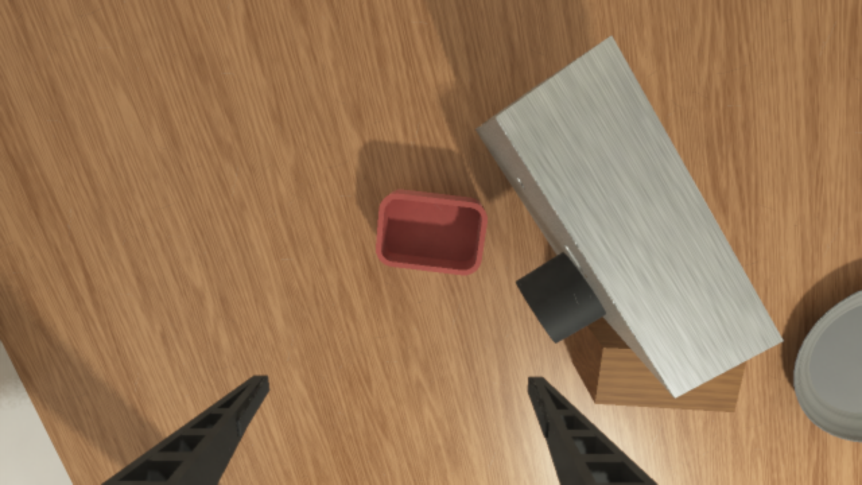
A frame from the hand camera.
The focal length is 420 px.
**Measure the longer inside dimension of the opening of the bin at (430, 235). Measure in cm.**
about 8.5cm

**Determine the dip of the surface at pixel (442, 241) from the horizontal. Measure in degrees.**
about 0 degrees

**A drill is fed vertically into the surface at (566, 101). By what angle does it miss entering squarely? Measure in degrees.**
about 0 degrees

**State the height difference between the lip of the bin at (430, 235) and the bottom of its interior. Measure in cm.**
about 2.9cm

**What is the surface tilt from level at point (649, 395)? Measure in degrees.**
about 0 degrees

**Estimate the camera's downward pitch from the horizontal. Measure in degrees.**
about 76 degrees

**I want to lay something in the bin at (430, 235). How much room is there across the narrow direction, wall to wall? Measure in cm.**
about 5.6cm

